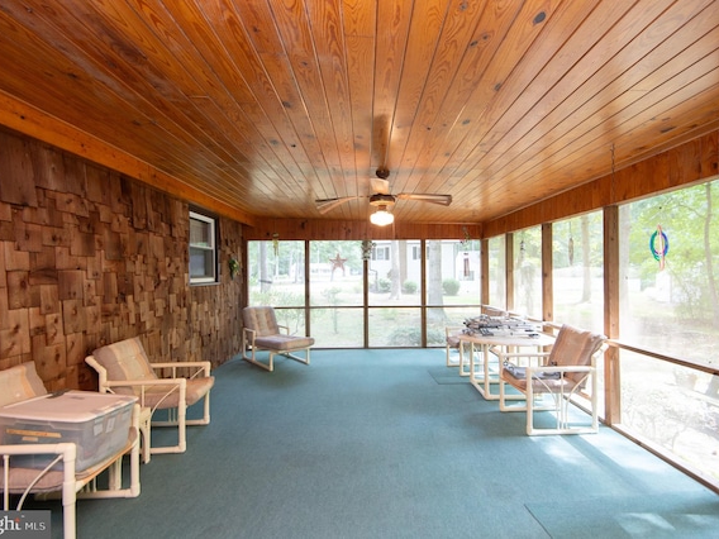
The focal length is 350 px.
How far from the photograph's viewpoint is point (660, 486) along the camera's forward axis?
233 cm

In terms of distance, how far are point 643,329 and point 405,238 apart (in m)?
4.17

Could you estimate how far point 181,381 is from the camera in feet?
9.26

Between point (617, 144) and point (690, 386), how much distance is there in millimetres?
1891

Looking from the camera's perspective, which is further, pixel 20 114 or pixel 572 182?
pixel 572 182

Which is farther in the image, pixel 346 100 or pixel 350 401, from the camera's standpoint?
pixel 350 401

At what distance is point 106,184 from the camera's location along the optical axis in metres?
3.01

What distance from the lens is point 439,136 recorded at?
243 centimetres

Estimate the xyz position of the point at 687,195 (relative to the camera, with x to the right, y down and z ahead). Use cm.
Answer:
(249, -56, 258)

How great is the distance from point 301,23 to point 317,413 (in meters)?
3.34

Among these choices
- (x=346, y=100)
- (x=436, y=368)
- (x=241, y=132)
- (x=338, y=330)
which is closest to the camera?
(x=346, y=100)

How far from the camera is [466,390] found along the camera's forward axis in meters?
4.24

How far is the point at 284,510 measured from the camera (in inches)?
84.5

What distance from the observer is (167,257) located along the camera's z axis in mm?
3919

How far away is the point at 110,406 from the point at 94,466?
30 cm

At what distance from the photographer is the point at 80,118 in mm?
2308

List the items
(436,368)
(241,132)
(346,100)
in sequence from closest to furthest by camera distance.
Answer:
(346,100), (241,132), (436,368)

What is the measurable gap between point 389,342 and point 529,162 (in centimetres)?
443

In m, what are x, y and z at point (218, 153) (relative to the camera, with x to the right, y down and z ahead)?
(-1.15, -0.95, 2.89)

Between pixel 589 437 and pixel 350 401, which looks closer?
pixel 589 437

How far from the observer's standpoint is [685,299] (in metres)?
2.60

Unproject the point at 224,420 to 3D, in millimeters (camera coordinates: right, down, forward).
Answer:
(-1315, 1480, 3455)

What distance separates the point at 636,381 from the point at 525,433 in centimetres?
110
